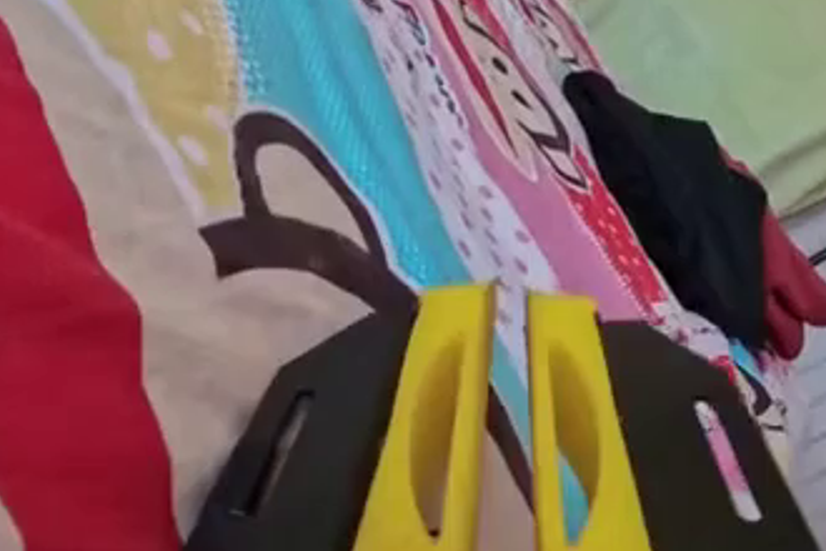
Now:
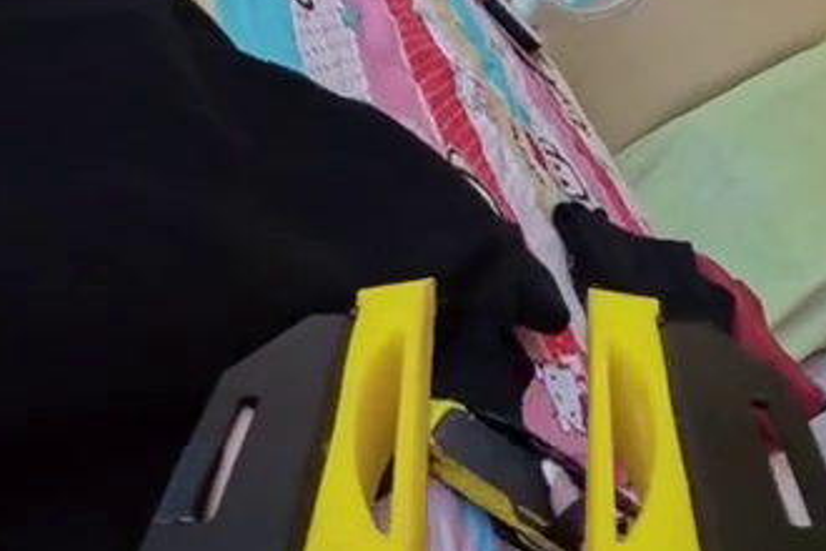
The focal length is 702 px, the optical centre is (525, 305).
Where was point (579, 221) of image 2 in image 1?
[599, 94]
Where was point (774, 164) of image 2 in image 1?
[730, 25]
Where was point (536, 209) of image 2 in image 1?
[548, 76]
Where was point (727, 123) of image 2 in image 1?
out of view
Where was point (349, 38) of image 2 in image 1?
out of view
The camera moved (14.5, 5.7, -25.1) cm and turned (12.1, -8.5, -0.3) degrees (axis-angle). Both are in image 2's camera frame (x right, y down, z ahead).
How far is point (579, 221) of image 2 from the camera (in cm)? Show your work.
Match in image 1: (599, 94)
Lens distortion: small
Without the rotation = (599, 94) rotated by (-12.1, 8.5, 0.3) degrees = (703, 246)
Parallax in x = 703 - 579 = 124 px
Pixels from centre = 703 - 525 = 178 px
Depth = (focal length * move right - pixels from centre * move ahead) / parallax = (702 * 14.5 - 178 * (-25.1)) / 124 = (10179 - (-4467.8)) / 124 = 14646.8 / 124 = 118.1 cm
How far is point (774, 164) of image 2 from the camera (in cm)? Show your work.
Match in image 1: (730, 25)
Lens distortion: too large to triangulate
Depth ~ 293.9 cm
